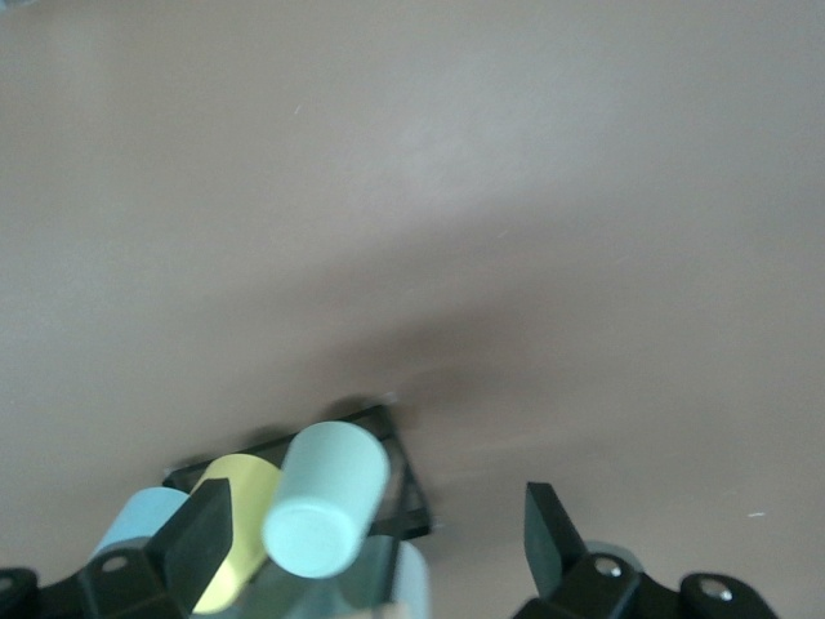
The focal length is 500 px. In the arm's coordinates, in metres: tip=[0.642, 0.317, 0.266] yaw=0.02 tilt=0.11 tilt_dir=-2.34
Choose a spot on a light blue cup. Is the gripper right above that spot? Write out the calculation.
Light blue cup: pixel (337, 464)
Where the gripper would land: (425, 319)
Error right in the image ≈ -0.052 m
Error up in the image ≈ -0.071 m
Image right, in the arm's axes = (cos(yaw), sin(yaw)) = (cos(0.02), sin(0.02)) = (1.000, 0.020)
Image up, in the arm's axes = (-sin(yaw), cos(yaw)) = (-0.020, 1.000)
Move = error right × image right + error up × image up = -0.052 × (1.000, 0.020) + (-0.071) × (-0.020, 1.000) = (-0.051, -0.072) m
New position = tip + move = (0.642, 0.317) + (-0.051, -0.072) = (0.591, 0.245) m
Distance to move = √((-0.051)² + (-0.072)²) = 0.088 m
Lined up (within 0.02 m)? 0.088 ≥ 0.02, so no
